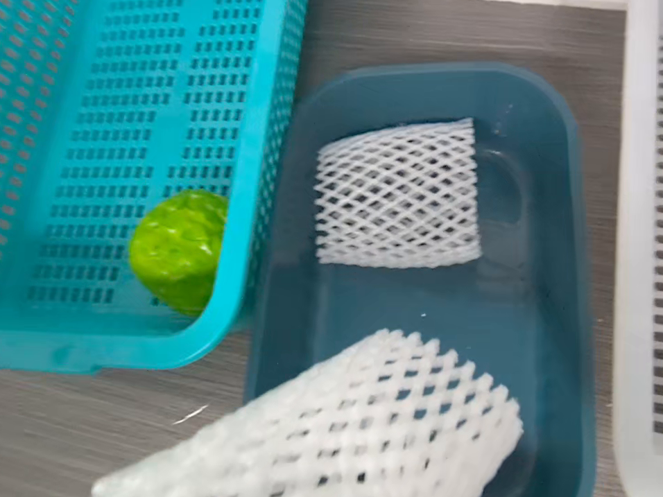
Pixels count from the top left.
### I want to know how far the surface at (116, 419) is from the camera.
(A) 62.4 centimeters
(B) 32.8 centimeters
B

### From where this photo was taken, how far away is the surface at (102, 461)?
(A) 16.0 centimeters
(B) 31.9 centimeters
B

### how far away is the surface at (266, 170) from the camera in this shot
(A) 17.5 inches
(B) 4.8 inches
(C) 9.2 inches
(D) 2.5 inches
C

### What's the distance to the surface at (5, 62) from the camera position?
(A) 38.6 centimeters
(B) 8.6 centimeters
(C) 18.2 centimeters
A

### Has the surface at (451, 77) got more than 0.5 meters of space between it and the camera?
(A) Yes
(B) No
B

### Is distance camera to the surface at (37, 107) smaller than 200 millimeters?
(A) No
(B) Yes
A

